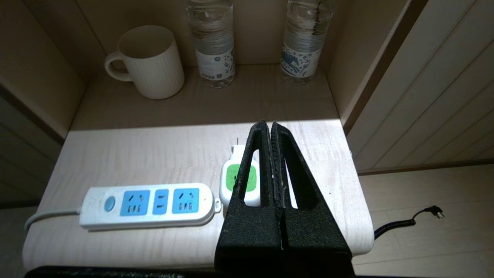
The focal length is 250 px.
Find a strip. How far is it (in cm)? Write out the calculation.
Position in the image: (148, 204)
Edge pixels: (148, 185), (149, 227)
Apparent size = sqrt((149 - 148)**2 + (227 - 185)**2) = 42 px
Physical size ~ 5.7 cm
Distance = focal length * physical size / apparent size = 250 * 5.7 / 42 = 33.9 cm
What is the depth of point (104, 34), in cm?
43.9
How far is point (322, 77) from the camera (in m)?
0.499
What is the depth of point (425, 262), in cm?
100.1
